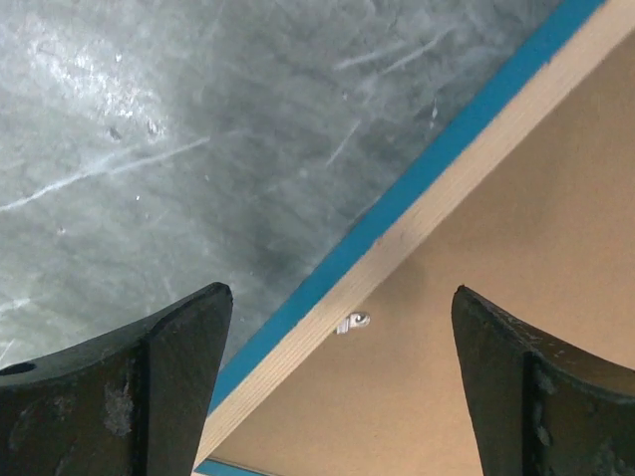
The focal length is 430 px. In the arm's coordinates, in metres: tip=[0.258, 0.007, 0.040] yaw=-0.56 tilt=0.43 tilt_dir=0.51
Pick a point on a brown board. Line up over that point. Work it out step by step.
Brown board: at (611, 236)
Spot straight below the gripper: (326, 249)
Gap right in the image ≈ 0.126 m
Gap up in the image ≈ -0.001 m
Image right, in the arm's axes = (cos(yaw), sin(yaw)) = (cos(-0.56), sin(-0.56)) = (0.847, -0.531)
Image up, in the arm's axes = (-sin(yaw), cos(yaw)) = (0.531, 0.847)
Move = gap right * image right + gap up * image up = 0.126 * (0.847, -0.531) + (-0.001) * (0.531, 0.847) = (0.106, -0.068) m
Goal = tip + move = (0.258, 0.007) + (0.106, -0.068) = (0.364, -0.061) m
Length of the move = sqrt(0.106^2 + (-0.068)^2) = 0.126 m
Lined up to begin with (within 0.02 m)? 0.126 >= 0.02, so no
